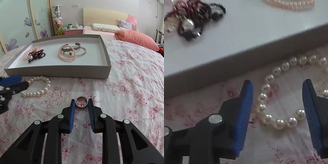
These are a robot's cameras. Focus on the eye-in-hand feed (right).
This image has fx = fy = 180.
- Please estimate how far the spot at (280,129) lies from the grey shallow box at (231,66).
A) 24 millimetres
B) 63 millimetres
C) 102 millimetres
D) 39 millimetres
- B)
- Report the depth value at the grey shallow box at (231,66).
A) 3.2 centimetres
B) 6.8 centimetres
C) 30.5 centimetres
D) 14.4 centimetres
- D)
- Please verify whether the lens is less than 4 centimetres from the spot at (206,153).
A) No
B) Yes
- A)
